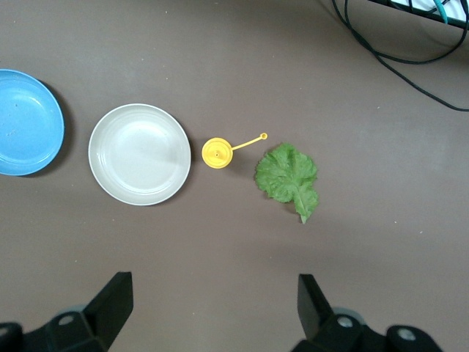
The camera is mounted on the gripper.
Give the depth of the blue plate at x=31, y=119 relative to the camera.
A. 1857 millimetres
B. 549 millimetres
C. 825 millimetres
D. 1237 millimetres
Answer: B
Give your best guess for how wide the green lettuce leaf at x=286, y=172 is.
A. 269 millimetres
B. 145 millimetres
C. 42 millimetres
D. 78 millimetres
Answer: B
Along the viewing direction, how far away is the green lettuce leaf at x=286, y=172?
A. 579 millimetres
B. 393 millimetres
C. 1257 millimetres
D. 853 millimetres
Answer: A
